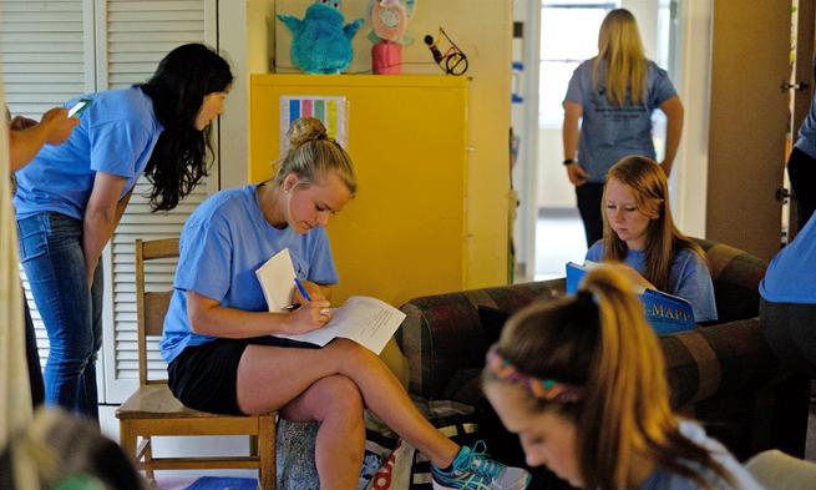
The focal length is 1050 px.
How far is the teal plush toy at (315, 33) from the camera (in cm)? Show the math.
Edges: (278, 20), (364, 20)
True size: about 29.0 cm
Size in pixels = 364 - 278 = 86 px
Distance = focal length * true size / size in pixels = 1050 * 29.0 / 86 = 354.1 cm
